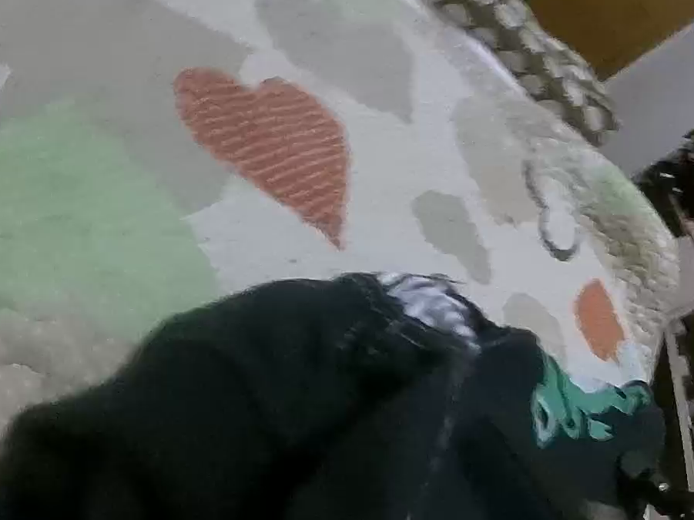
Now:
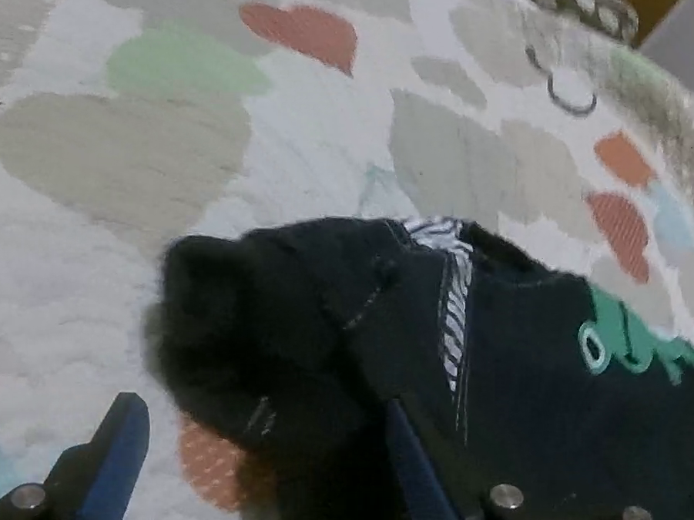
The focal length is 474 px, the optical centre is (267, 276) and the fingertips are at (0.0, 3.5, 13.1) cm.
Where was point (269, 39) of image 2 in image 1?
[219, 158]
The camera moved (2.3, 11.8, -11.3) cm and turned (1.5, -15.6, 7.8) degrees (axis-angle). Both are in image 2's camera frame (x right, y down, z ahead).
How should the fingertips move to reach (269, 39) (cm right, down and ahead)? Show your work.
In image 1: (219, 158)
Lens distortion: too large to triangulate
Depth ~ 28.7 cm
Right of the camera ~ 0.1 cm
Down from the camera ~ -15.7 cm
From the fingertips = (right, down, depth) - fingertips = (0.1, -15.7, 28.7) - (0.0, 3.5, 13.1) = (0.1, -19.2, 15.6) cm
Between the fingers? no
